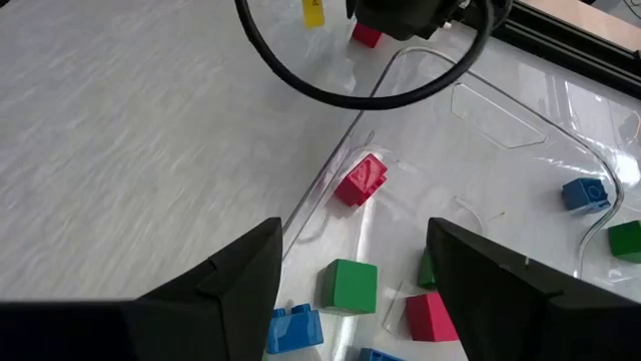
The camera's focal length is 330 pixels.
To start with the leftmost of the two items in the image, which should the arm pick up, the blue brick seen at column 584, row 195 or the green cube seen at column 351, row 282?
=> the green cube
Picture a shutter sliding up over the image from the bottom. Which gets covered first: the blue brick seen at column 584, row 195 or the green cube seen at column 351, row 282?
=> the green cube
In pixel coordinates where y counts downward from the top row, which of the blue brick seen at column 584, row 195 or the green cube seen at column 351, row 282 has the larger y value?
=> the green cube
